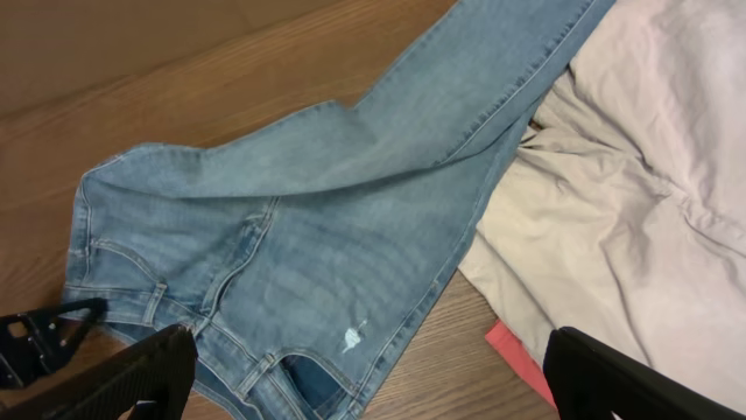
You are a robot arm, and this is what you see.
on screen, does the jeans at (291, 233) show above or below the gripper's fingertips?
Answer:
above
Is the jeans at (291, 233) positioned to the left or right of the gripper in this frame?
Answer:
left
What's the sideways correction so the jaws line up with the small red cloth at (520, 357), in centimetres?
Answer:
right by 15.1 cm
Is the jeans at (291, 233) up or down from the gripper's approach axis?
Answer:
down
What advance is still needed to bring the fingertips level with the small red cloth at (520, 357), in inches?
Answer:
8.3 in
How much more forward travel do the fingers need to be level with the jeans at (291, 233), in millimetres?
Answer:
334 mm
